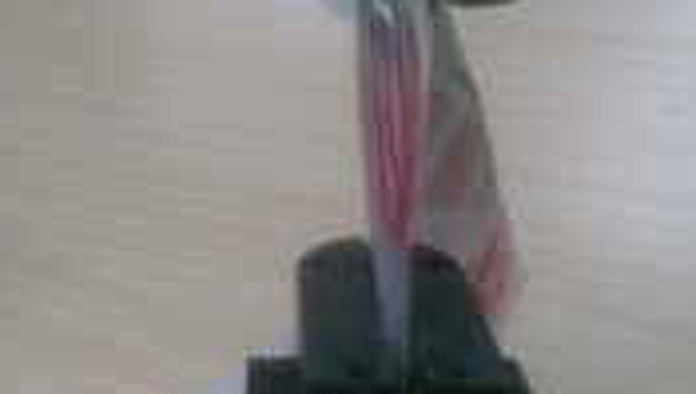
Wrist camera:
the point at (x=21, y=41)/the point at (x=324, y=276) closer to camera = the point at (x=324, y=276)
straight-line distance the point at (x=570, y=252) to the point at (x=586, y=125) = 6 centimeters
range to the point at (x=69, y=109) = 37 centimeters
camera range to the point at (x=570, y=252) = 25 centimeters
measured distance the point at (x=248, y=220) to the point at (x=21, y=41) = 22 centimeters
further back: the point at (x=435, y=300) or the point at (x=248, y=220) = the point at (x=248, y=220)
